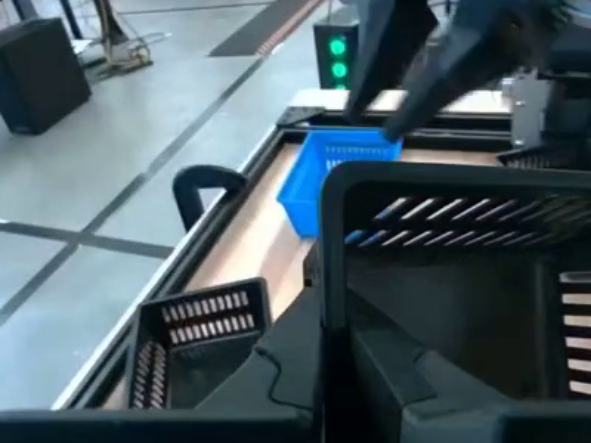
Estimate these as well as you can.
Depth to the spot at (15,297), please. (in m) Return JSON. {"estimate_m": 1.80}
What's the length of the vector from the spot at (523,177) to the spot at (148,93) (m)? Return JSON. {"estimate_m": 3.37}
Need depth of the spot at (113,107) from the camera. (in m) Return JSON. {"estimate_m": 3.15}
Tell me the distance from the viewpoint to the spot at (86,161). (in m) Return JSON. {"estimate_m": 2.61}
How far back from the lens is the spot at (148,129) (m)? Return JSON. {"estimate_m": 2.81}
